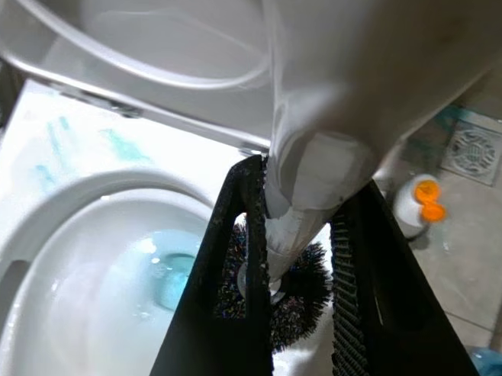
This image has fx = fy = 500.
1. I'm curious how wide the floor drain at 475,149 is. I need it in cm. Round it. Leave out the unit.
9
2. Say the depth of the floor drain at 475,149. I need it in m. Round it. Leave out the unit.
0.89
